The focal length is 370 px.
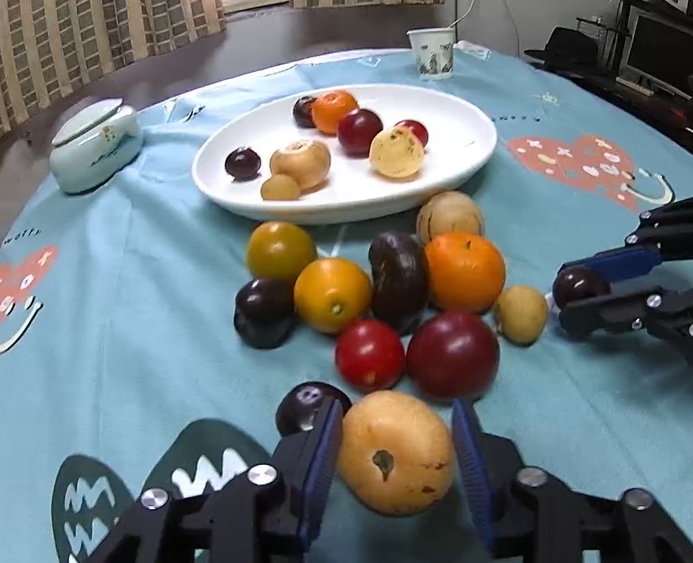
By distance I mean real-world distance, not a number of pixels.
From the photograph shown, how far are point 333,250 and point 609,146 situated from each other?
1.111 ft

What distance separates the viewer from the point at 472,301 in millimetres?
167

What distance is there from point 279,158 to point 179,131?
0.269 metres

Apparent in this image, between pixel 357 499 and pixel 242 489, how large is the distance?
70mm

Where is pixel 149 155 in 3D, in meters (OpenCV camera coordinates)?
(-0.249, -0.160, 0.396)

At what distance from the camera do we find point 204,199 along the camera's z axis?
285 millimetres

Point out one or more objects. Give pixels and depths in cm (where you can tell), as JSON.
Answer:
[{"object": "lidded celadon jar", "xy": [94, 143]}, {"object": "paper cup", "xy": [431, 54], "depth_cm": 46.5}, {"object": "teal tablecloth", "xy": [94, 305], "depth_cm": 21.7}]

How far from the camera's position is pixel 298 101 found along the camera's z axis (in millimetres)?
363

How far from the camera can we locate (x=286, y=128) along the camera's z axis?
36.4 cm

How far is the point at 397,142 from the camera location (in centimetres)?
24.5

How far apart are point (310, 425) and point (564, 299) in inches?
5.18

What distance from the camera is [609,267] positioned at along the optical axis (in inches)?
6.31

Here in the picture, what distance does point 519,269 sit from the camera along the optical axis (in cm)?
20.2

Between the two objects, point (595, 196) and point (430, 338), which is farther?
point (595, 196)

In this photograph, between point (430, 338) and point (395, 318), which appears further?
point (395, 318)

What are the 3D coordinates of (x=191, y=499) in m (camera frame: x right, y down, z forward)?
(-0.040, 0.052, 0.073)

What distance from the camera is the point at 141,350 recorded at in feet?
0.607

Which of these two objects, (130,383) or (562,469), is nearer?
(562,469)
